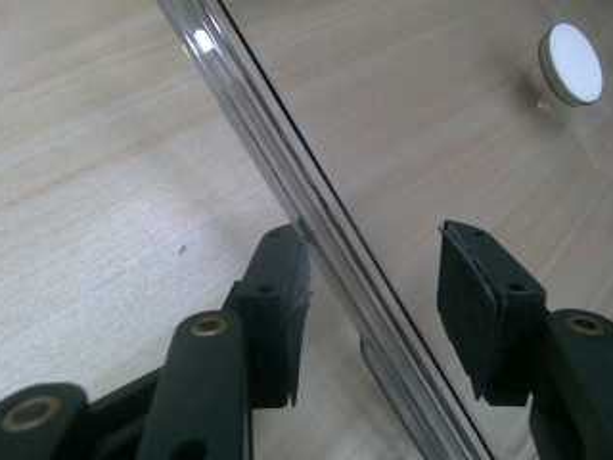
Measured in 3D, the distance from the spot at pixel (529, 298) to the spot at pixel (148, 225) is 92 millimeters.
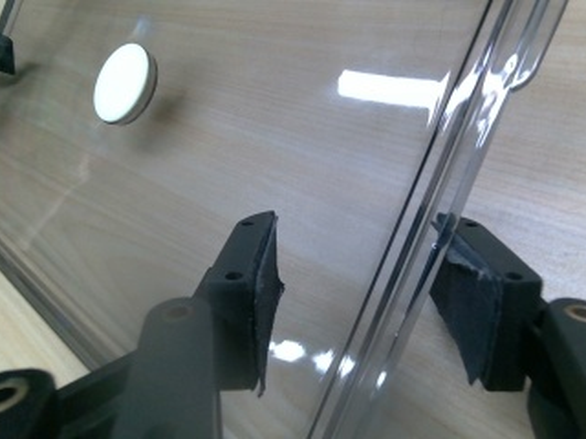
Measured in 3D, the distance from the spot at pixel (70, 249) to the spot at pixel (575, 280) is 204 millimeters.
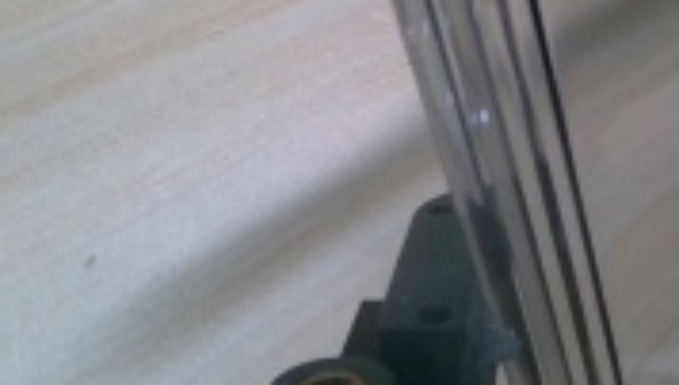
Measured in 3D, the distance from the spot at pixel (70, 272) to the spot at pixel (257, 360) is 34 millimeters.
